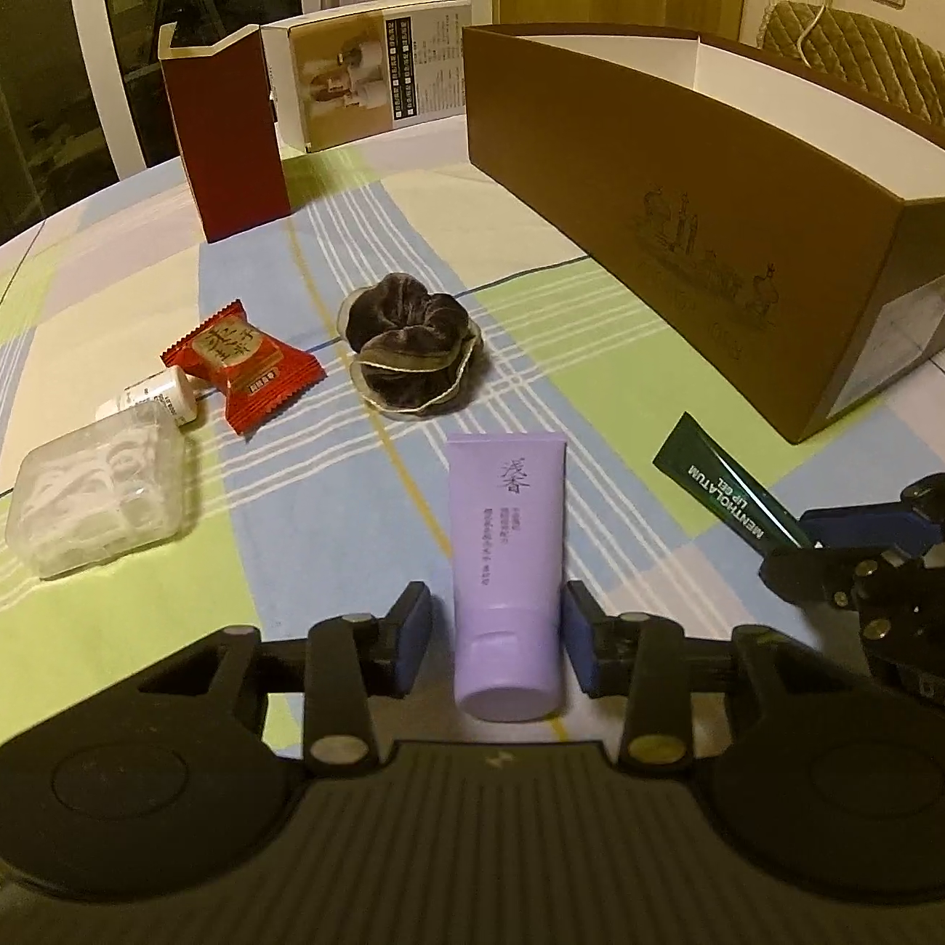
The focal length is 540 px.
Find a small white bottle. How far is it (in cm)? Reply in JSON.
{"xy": [173, 388], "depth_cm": 20.8}
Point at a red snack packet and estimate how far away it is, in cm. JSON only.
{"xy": [257, 372], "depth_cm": 22.0}
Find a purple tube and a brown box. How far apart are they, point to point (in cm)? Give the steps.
Purple tube: at (504, 477), depth ≈ 18.3 cm
Brown box: at (819, 240), depth ≈ 15.3 cm
Difference across the image ≈ 13.7 cm
Depth difference = 18.3 - 15.3 = 3.0 cm
Distance = √(difference across the image² + depth difference²) = √(13.7² + 3.0²) = 14.0 cm
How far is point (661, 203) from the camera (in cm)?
22.3
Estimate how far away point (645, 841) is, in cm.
4.5
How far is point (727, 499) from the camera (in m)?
0.18
